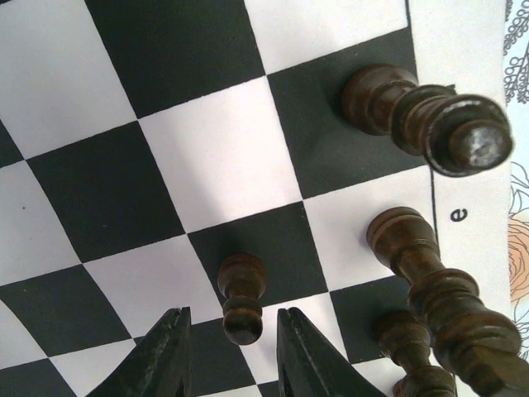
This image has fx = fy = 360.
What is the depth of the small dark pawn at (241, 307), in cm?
10.7
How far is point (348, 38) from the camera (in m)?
0.089
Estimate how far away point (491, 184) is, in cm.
10.3
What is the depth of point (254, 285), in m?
0.109
